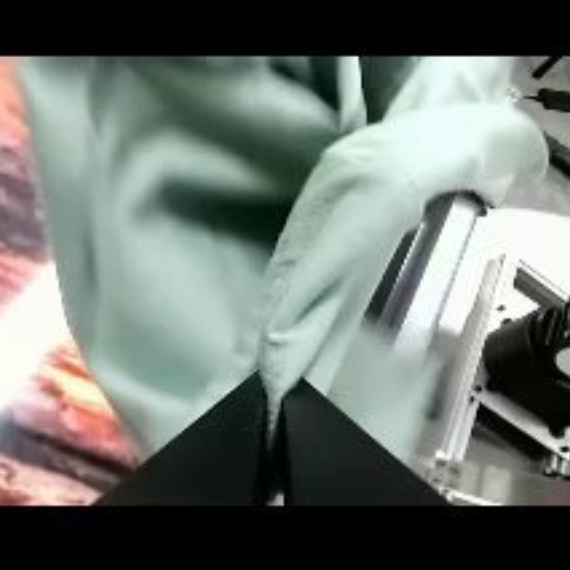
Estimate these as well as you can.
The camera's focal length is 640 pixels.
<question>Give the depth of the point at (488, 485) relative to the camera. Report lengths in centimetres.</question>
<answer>Approximately 59.2cm.</answer>
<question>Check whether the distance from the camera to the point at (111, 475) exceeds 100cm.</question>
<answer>No.</answer>
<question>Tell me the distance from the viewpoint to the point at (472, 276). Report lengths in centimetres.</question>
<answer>Approximately 84.9cm.</answer>
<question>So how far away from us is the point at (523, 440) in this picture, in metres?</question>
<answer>Approximately 0.757m.</answer>
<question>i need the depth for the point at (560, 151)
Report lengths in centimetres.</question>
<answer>Approximately 104.9cm.</answer>
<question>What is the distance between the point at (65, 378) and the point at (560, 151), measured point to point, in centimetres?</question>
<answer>Approximately 86.1cm.</answer>
